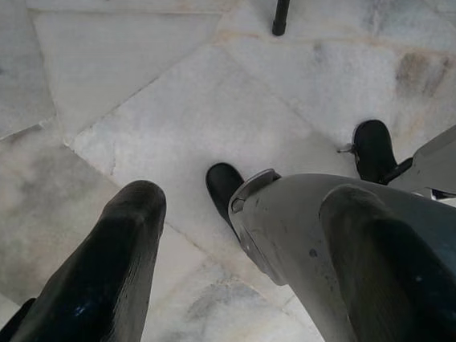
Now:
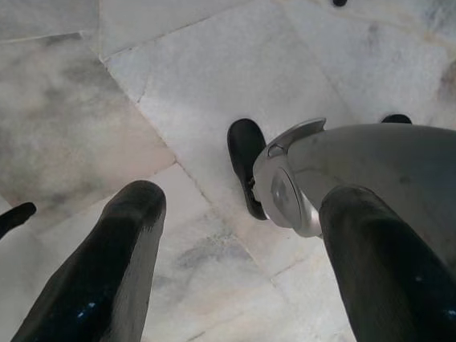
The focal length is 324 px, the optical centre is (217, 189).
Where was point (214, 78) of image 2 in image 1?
[178, 133]
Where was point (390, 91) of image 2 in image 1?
[350, 101]
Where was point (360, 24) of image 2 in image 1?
[304, 46]
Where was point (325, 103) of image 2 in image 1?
[291, 128]
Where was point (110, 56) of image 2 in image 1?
[73, 138]
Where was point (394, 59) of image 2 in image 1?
[346, 69]
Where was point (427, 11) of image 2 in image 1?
[364, 19]
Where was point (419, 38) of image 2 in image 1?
[364, 45]
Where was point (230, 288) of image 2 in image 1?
[244, 327]
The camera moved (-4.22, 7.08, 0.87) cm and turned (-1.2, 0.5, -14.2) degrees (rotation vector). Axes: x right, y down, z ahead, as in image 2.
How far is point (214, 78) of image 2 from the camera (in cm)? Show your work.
Match in image 1: (178, 133)
Lens distortion: small
Corrected for the turn = (178, 133) rotated by (1.2, -0.5, 14.2) degrees = (191, 118)
Disparity in y = 118 - 78 = 40 px
Pixels from centre = 118 - 189 = -71 px
Depth = (focal length * move down - pixels from centre * move ahead) / disparity = (324 * 7.08 - (-71) * 0.87) / 40 = (2293.92 - (-61.77)) / 40 = 2355.69 / 40 = 58.9 cm
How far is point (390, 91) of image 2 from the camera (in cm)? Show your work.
Match in image 1: (350, 101)
Lens distortion: small
Corrected for the turn = (350, 101) rotated by (1.2, -0.5, 14.2) degrees = (366, 129)
Disparity in y = 129 - 91 = 38 px
Pixels from centre = 129 - 189 = -60 px
Depth = (focal length * move down - pixels from centre * move ahead) / disparity = (324 * 7.08 - (-60) * 0.87) / 38 = (2293.92 - (-52.2)) / 38 = 2346.12 / 38 = 61.7 cm
